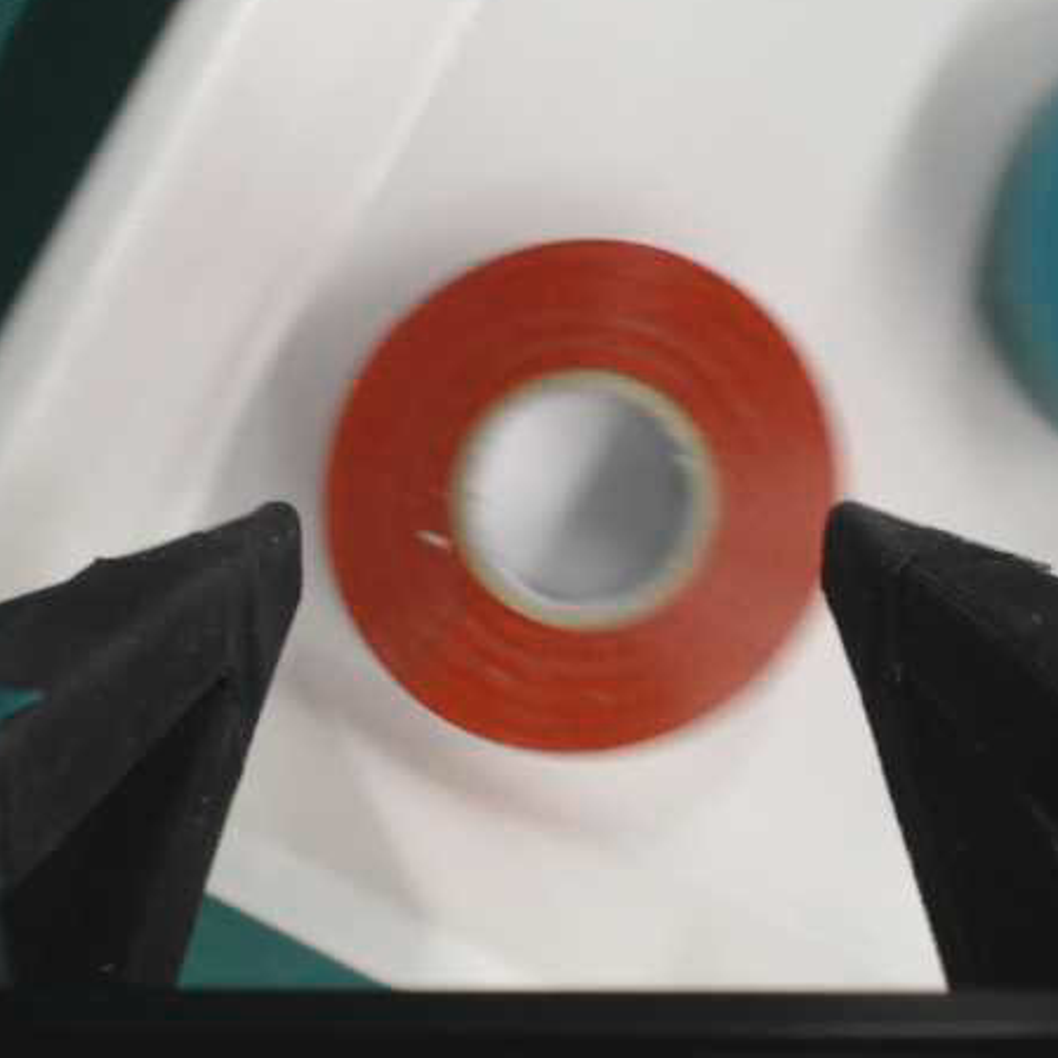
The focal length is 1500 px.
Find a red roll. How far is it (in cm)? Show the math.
Pixel: (627, 309)
Edge pixels: (527, 745), (630, 244)
Span in the image = sqrt((630 - 527)**2 + (745 - 244)**2) = 511 px
Actual span ~ 7.1 cm
Distance from the camera = focal length * actual span / span in the image = 1500 * 7.1 / 511 = 20.8 cm
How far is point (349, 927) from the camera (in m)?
0.220
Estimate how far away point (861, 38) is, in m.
0.226
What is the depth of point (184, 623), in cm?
12.6
